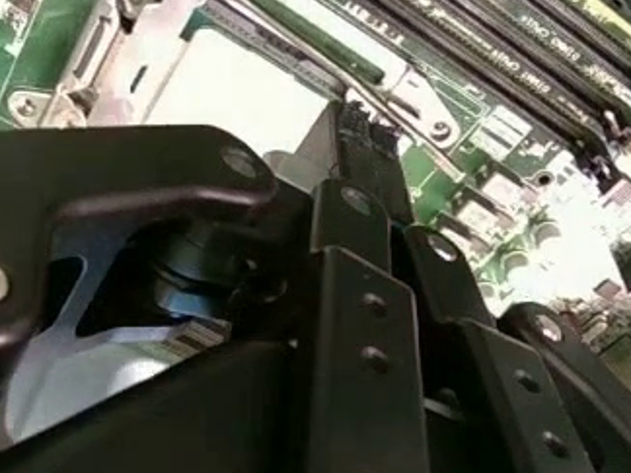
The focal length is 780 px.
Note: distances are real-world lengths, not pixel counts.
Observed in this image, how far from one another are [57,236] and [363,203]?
0.185 ft

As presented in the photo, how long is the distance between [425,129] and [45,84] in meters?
0.100

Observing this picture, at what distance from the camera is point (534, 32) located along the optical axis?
0.625 ft

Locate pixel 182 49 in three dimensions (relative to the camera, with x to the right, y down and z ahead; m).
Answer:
(-0.033, -0.045, 0.190)

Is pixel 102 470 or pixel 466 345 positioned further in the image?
pixel 466 345

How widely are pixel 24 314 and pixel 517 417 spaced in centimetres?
5.8

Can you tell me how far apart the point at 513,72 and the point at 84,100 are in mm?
109

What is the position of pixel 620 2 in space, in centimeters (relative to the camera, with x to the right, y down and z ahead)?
(7.0, -5.4, 18.5)

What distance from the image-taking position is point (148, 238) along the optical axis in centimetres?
11.3

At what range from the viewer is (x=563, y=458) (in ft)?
0.297

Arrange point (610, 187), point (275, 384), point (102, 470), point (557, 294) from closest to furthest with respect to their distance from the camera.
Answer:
point (102, 470) < point (275, 384) < point (610, 187) < point (557, 294)

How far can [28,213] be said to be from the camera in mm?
86

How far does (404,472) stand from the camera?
75 millimetres

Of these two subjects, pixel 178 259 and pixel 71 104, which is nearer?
pixel 178 259

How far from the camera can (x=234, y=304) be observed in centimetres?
11.9

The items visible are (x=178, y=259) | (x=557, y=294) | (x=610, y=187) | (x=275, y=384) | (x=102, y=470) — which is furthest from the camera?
(x=557, y=294)

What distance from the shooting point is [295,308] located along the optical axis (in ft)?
0.337

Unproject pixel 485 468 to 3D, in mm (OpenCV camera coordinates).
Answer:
(20, 28, 91)

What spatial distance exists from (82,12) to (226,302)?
10.9cm

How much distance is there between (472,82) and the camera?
19.7 centimetres

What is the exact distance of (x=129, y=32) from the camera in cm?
19.0

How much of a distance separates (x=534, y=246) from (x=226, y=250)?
0.442 ft

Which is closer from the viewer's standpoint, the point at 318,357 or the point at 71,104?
the point at 318,357
